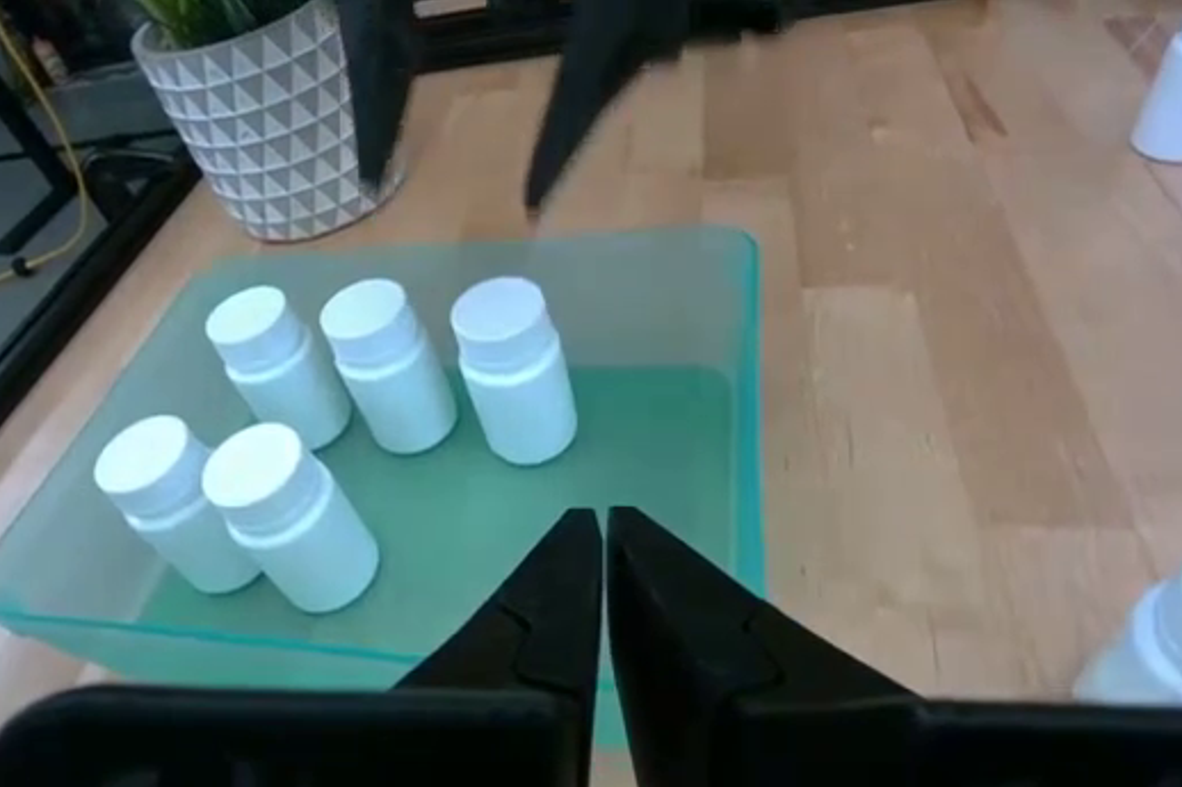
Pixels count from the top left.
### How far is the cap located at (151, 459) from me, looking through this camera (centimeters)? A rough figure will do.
26 centimeters

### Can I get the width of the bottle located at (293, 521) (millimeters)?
36 millimeters

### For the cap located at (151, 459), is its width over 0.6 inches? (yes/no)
Yes

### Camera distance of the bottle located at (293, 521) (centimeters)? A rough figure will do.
25 centimeters

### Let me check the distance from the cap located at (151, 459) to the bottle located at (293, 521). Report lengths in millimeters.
58 millimeters

